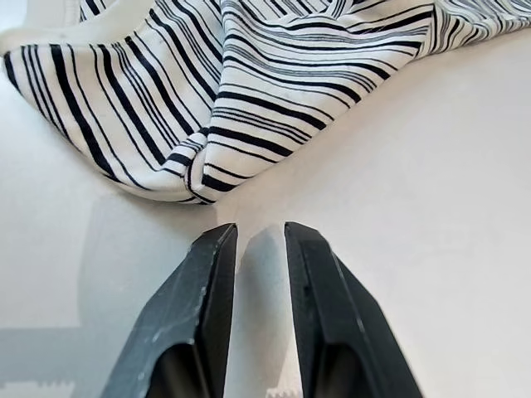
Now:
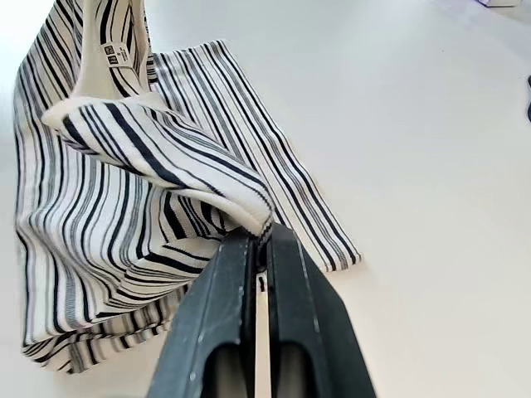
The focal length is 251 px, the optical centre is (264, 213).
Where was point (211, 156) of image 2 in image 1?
moved
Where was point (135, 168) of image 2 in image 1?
moved
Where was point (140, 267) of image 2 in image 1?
moved
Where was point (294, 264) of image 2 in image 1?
on the gripper
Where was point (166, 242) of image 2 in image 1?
moved
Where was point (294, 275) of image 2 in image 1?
on the gripper
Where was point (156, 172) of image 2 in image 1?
moved
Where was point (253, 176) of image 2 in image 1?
moved
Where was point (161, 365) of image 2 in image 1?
on the gripper
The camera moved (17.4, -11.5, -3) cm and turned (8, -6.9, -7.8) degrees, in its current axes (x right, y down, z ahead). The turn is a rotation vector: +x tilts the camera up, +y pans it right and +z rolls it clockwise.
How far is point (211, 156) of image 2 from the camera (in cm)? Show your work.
Same point in image 1: it moved, so can't triangulate
Estimated depth: about 10.1 cm
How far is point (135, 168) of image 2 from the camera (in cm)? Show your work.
Same point in image 1: it moved, so can't triangulate
Estimated depth: about 8.3 cm
